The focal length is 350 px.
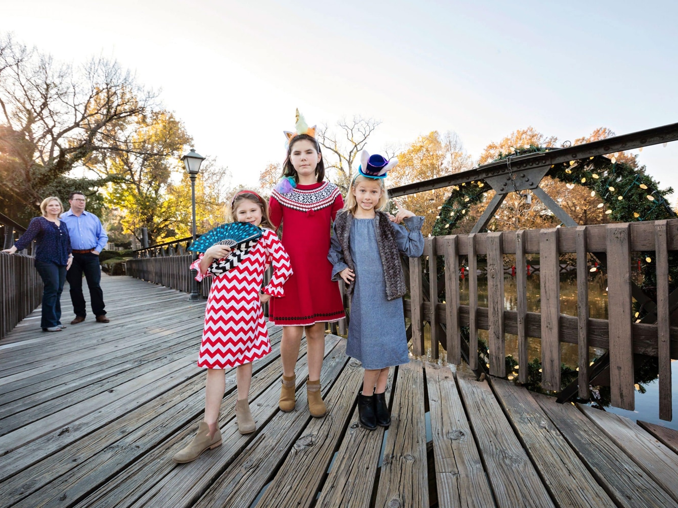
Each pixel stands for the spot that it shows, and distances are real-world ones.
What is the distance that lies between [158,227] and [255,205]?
1009 inches

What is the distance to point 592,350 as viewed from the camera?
5288 mm

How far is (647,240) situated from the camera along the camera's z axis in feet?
5.86

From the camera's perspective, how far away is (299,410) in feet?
6.94

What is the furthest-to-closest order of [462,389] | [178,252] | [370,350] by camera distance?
[178,252] → [462,389] → [370,350]

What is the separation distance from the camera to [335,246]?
2091 millimetres

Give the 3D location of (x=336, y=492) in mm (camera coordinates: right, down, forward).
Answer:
(-9, 950, 1382)

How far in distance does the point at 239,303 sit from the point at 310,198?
770 millimetres

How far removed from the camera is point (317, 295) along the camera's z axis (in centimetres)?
214

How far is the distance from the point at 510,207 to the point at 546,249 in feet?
73.0

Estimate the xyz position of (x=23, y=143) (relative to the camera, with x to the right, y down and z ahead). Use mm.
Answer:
(-13648, -4793, 15333)

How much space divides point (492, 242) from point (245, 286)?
65.3 inches

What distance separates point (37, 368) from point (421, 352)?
327 centimetres

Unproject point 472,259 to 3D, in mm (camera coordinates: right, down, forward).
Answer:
(956, 41, 2453)

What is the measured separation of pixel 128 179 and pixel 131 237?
54.7 ft

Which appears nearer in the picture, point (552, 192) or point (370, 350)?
point (370, 350)

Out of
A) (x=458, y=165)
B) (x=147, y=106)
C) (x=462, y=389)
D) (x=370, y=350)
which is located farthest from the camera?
(x=458, y=165)

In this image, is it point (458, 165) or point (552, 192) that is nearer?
point (552, 192)

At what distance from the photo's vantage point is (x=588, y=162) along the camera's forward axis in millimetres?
3474

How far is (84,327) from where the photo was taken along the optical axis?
4655mm

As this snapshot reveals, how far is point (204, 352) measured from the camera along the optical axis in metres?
1.75

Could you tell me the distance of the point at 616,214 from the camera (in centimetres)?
320

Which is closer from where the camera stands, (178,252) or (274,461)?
(274,461)
